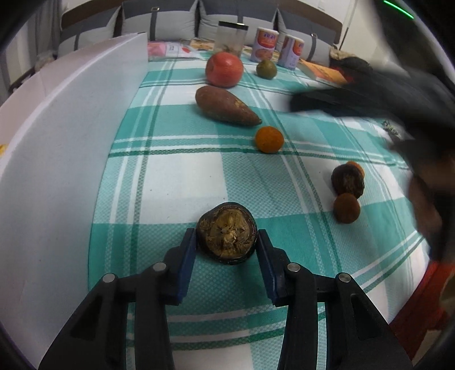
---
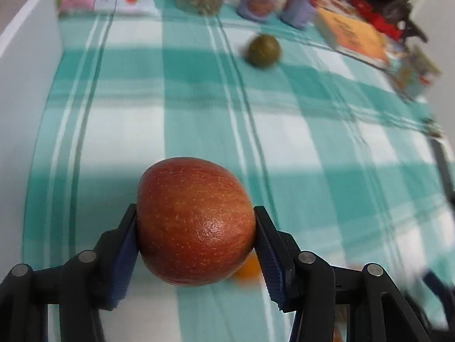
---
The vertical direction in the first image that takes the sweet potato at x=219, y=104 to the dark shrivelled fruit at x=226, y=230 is down.
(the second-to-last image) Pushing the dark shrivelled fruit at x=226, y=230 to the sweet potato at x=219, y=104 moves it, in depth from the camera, farther
